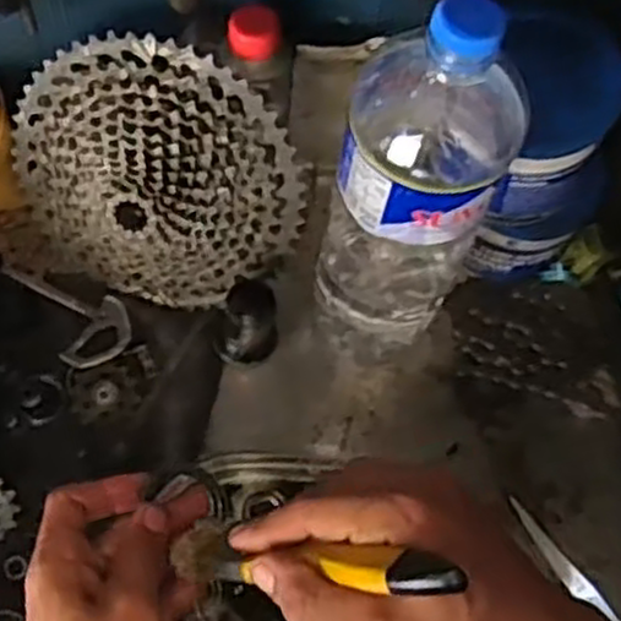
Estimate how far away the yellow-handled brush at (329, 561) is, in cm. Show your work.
Opposite edges: (173, 550), (461, 569)
True span across the line of sight ≈ 13.2 cm
Span in pixels = sqrt((461 - 173)^2 + (569 - 550)^2) = 289 px
Focal length ≈ 910 px
Depth = focal length * true span / span in pixels = 910 * 13.2 / 289 = 41.6 cm
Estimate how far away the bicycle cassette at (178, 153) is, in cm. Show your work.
Opposite edges: (15, 170), (307, 170)
True span across the line of sight ≈ 18.9 cm
Span in pixels = 307 - 15 = 292 px
Depth = focal length * true span / span in pixels = 910 * 18.9 / 292 = 58.9 cm
